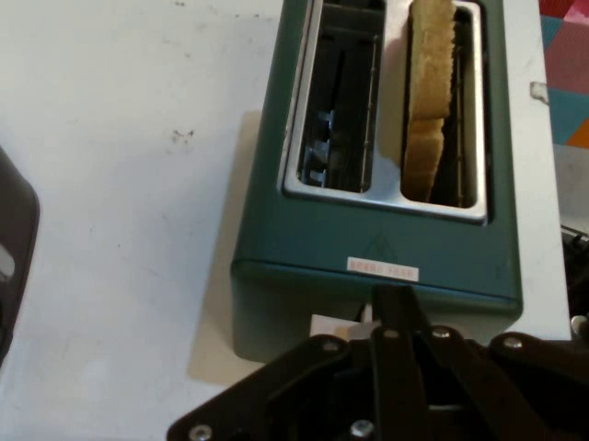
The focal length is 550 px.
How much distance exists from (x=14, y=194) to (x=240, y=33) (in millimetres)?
239

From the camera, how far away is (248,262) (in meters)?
0.22

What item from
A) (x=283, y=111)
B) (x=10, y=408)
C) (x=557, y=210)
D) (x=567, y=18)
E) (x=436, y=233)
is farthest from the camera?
(x=567, y=18)

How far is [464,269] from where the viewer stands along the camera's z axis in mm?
222

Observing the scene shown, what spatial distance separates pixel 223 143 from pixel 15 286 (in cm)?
17.9

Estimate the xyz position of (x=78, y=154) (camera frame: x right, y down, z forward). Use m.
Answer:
(-0.164, -0.049, 0.425)

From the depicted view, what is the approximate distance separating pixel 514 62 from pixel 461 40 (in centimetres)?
23.0

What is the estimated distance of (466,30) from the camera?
302mm

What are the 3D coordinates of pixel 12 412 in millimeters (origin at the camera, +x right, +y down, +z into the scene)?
(-170, 117, 338)

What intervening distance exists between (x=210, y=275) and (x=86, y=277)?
0.270ft

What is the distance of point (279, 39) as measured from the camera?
0.967 feet

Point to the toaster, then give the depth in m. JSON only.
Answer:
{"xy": [387, 247], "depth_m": 0.224}

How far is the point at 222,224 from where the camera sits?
1.334ft

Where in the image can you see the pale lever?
(332, 328)

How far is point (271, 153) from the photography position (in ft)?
0.80

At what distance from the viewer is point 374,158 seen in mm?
250

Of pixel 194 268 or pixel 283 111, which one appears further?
pixel 194 268

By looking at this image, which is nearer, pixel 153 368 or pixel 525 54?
pixel 153 368

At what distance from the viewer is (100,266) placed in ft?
1.26
